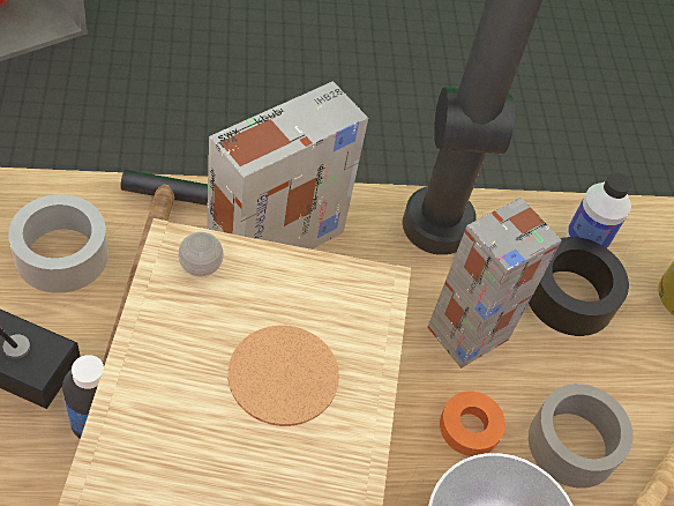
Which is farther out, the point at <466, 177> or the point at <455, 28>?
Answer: the point at <455, 28>
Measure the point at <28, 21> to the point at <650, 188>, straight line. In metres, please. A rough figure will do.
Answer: 1.69 meters
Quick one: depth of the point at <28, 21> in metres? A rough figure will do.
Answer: 2.52 meters
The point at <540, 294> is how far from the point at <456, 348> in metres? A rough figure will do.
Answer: 0.13 meters
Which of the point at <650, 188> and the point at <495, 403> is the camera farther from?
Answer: the point at <650, 188>
